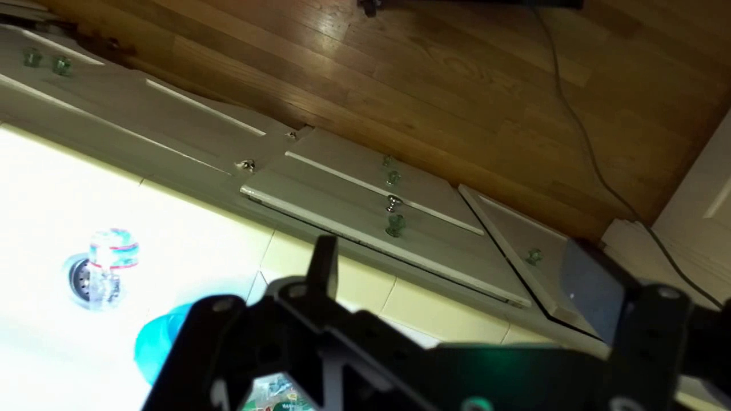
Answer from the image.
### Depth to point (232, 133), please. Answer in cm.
It's 84.6 cm away.

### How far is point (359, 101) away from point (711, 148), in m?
It comes to 1.097 m.

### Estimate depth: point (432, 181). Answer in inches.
It's 48.7 in away.

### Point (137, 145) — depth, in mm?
Approximately 562 mm.

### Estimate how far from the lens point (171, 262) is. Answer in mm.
It's roughly 497 mm from the lens.

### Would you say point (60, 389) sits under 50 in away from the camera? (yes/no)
Yes

